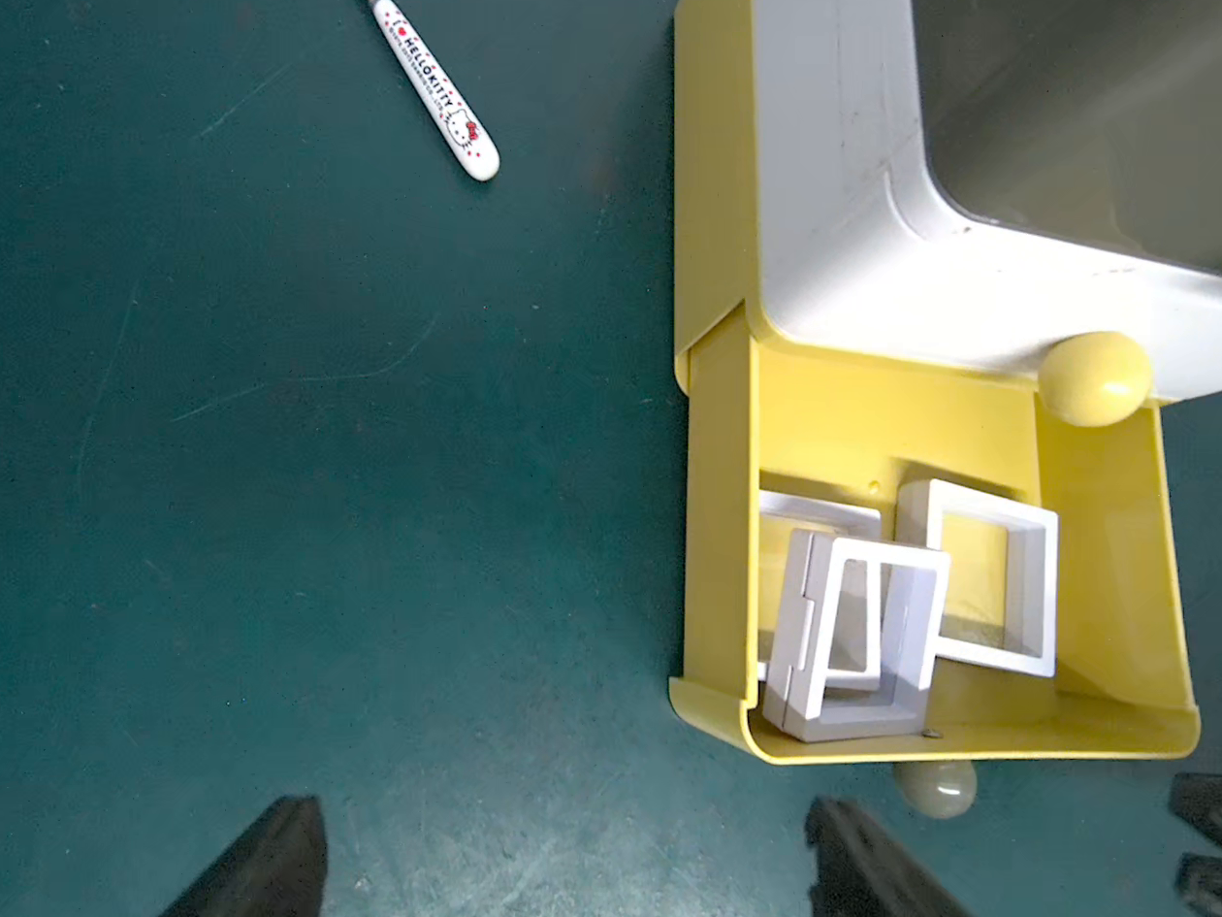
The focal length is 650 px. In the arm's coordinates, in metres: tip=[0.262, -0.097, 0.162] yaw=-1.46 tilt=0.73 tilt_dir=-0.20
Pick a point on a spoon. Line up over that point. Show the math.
Spoon: at (470, 144)
Spot straight below the gripper: (463, 718)
Offset right in the image ~ -0.004 m
Offset up in the image ~ 0.214 m
Image right, in the arm's axes = (cos(yaw), sin(yaw)) = (cos(-1.46), sin(-1.46)) = (0.111, -0.994)
Image up, in the arm's axes = (-sin(yaw), cos(yaw)) = (0.994, 0.111)
Move = offset right * image right + offset up * image up = -0.004 * (0.111, -0.994) + 0.214 * (0.994, 0.111) = (0.212, 0.028) m
Target = tip + move = (0.262, -0.097) + (0.212, 0.028) = (0.474, -0.069) m
Length of the move = sqrt(0.212**2 + 0.028**2) = 0.214 m
Lined up already (within 0.02 m)? 0.214 >= 0.02, so no
